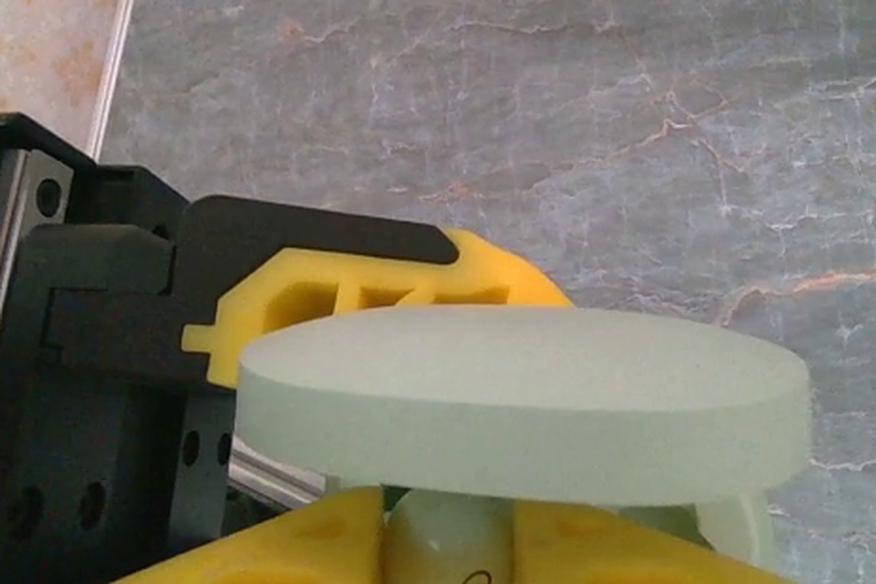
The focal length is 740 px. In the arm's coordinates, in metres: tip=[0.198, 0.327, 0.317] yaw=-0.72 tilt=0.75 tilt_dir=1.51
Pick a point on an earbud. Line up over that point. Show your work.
Earbud: at (447, 554)
Spot straight below the gripper: (451, 523)
Error right in the image ≈ 0.006 m
Error up in the image ≈ -0.001 m
Image right, in the arm's axes = (cos(yaw), sin(yaw)) = (cos(-0.72), sin(-0.72)) = (0.752, -0.659)
Image up, in the arm's axes = (-sin(yaw), cos(yaw)) = (0.659, 0.752)
Move = error right * image right + error up * image up = 0.006 * (0.752, -0.659) + (-0.001) * (0.659, 0.752) = (0.004, -0.005) m
New position = tip + move = (0.198, 0.327) + (0.004, -0.005) = (0.202, 0.322) m
Length of the move = sqrt(0.004^2 + (-0.005)^2) = 0.006 m
Lined up already (within 0.02 m)? 0.006 < 0.02, so yes
